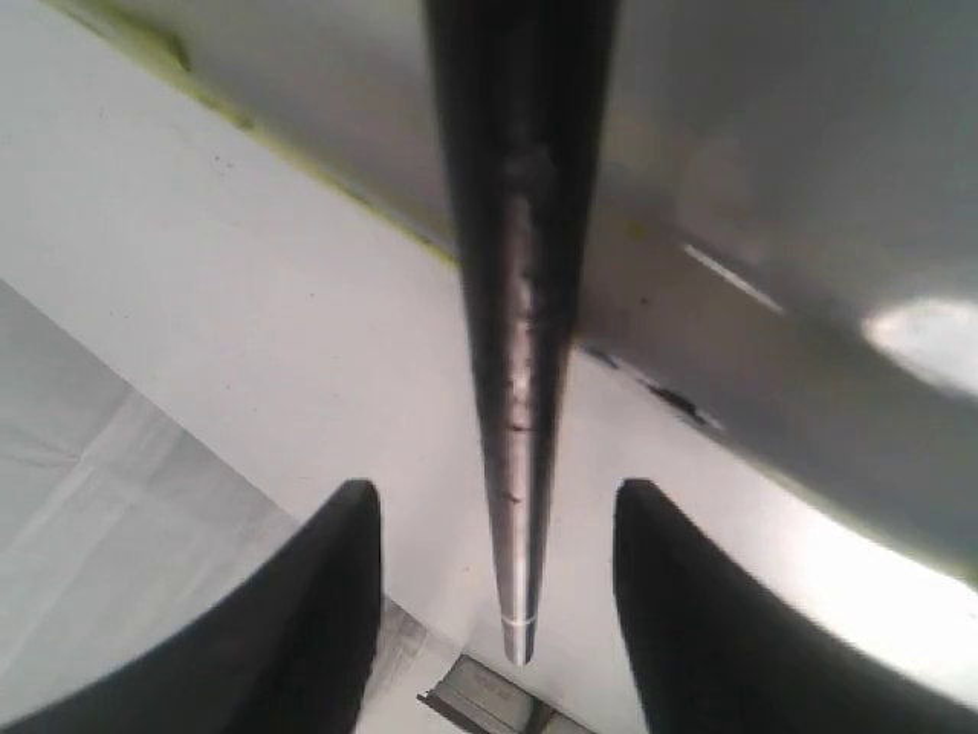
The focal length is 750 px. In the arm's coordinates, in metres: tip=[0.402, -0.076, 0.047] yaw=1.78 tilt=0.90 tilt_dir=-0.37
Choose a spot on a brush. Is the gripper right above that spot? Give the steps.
Brush: at (520, 306)
Where the gripper would land: (586, 404)
Offset right in the picture: about -0.006 m
Offset up in the picture: about 0.047 m
Picture right, in the arm's axes = (cos(yaw), sin(yaw)) = (cos(1.78), sin(1.78)) = (-0.208, 0.978)
Picture up, in the arm's axes = (-sin(yaw), cos(yaw)) = (-0.978, -0.208)
Move = offset right * picture right + offset up * picture up = -0.006 * (-0.208, 0.978) + 0.047 * (-0.978, -0.208) = (-0.045, -0.016) m
Goal = tip + move = (0.402, -0.076) + (-0.045, -0.016) = (0.357, -0.092) m
Length of the move = sqrt((-0.045)^2 + (-0.016)^2) = 0.048 m
Lined up (within 0.02 m)? 0.048 >= 0.02, so no
